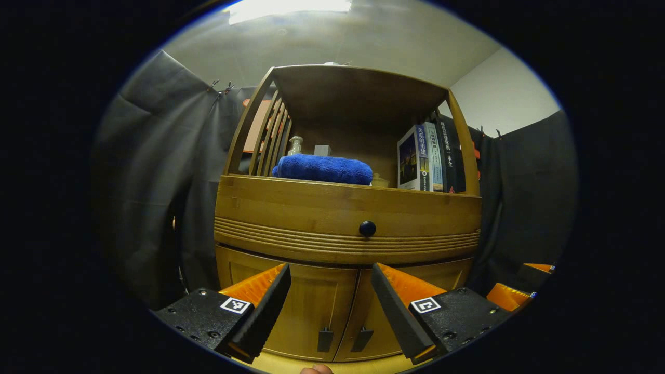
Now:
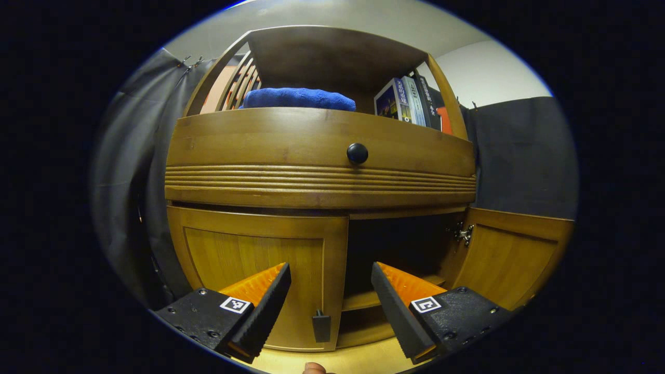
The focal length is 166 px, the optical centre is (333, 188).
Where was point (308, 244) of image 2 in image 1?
[326, 284]
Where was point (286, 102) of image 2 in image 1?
[313, 174]
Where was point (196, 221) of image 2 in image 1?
[240, 261]
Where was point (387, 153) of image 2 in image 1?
[394, 224]
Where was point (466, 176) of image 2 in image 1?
[470, 233]
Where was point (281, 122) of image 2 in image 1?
[309, 198]
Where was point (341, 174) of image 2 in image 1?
[354, 241]
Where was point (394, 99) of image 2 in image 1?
[414, 150]
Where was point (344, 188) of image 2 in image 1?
[355, 251]
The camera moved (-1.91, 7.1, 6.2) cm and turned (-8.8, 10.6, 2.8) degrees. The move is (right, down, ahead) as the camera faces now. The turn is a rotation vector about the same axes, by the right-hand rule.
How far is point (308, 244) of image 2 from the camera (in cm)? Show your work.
In image 1: (326, 284)
Lens distortion: too large to triangulate
Estimated depth ≈ 19.8 cm
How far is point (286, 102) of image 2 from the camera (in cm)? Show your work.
In image 1: (313, 174)
Lens distortion: too large to triangulate
Estimated depth ≈ 20.2 cm
